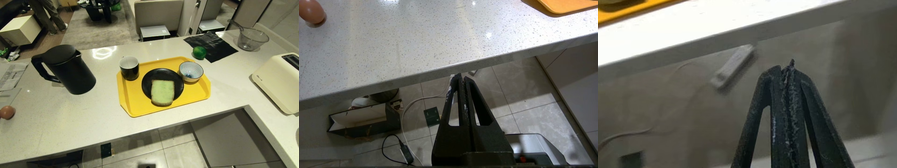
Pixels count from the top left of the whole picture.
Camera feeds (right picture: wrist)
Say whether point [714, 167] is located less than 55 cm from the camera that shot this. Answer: no
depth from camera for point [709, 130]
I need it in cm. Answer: 132.8 cm from the camera.
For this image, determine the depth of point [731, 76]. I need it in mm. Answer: Approximately 1402 mm.
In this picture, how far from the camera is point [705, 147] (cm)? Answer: 130.0 cm or so.
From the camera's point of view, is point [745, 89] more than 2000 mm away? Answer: no
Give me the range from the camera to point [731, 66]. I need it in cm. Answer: Maybe 141.9 cm.
